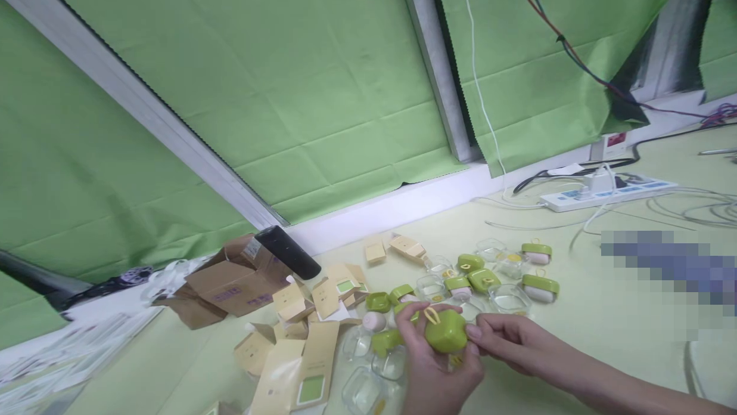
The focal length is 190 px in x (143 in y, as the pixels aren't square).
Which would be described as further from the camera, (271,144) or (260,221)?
(260,221)

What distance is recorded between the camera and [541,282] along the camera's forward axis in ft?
0.948

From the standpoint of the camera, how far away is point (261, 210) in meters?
0.646

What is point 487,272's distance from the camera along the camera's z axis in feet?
1.106

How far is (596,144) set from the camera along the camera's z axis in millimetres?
606

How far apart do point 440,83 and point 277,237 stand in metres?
0.719

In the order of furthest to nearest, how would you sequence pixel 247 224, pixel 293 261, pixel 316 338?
pixel 247 224
pixel 293 261
pixel 316 338

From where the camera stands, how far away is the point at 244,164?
1.954ft

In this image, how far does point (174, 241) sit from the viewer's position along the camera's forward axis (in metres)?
0.746

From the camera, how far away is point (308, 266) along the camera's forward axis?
21.27 inches

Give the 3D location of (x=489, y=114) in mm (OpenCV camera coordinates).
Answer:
(362, -367, 545)

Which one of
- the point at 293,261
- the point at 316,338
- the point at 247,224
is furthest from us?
the point at 247,224

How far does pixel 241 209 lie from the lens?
2.086 feet

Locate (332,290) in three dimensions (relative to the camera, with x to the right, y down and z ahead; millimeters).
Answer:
(-74, 228, 406)

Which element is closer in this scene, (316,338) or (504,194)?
(316,338)

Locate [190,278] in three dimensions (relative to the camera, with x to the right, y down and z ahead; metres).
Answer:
(-0.398, 0.211, 0.450)

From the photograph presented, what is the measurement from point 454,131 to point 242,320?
0.934 m

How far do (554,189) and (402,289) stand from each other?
1.927 ft

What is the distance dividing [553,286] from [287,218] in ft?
2.435

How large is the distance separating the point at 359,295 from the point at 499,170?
641mm

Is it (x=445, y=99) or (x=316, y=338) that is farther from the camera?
(x=445, y=99)

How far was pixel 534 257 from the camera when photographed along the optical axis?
335 mm

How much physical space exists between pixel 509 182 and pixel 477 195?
0.123 metres
